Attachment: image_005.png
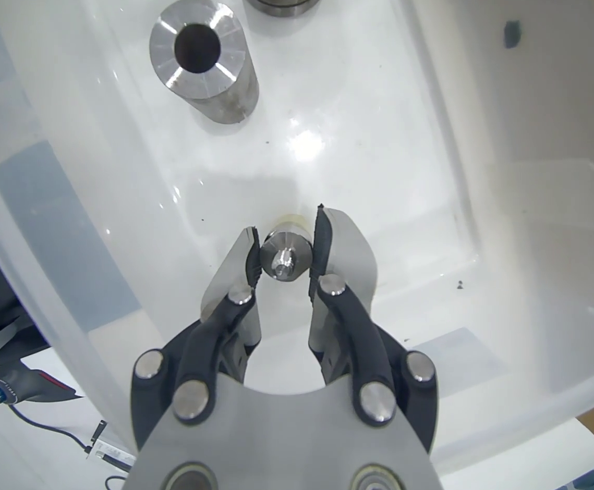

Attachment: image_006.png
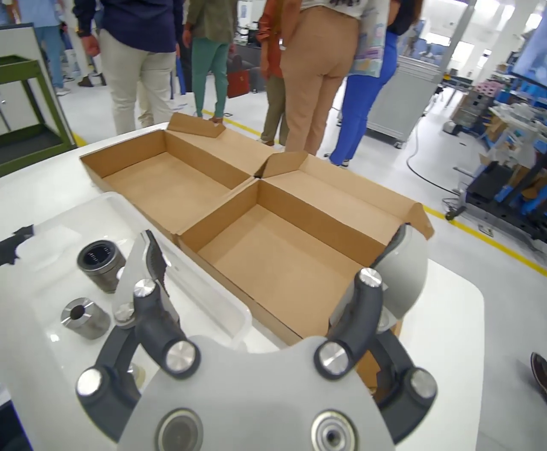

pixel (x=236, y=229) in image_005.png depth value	16.0 cm.
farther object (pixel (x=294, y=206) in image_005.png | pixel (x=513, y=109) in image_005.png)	Pixel (x=294, y=206) in image_005.png.
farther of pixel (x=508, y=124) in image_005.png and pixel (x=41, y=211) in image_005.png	Pixel (x=41, y=211) in image_005.png.
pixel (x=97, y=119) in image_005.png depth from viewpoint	13.8 cm.
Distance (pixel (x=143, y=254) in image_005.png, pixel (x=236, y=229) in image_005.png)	6.5 cm.
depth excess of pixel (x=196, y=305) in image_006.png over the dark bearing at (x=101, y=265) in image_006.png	4.9 cm.
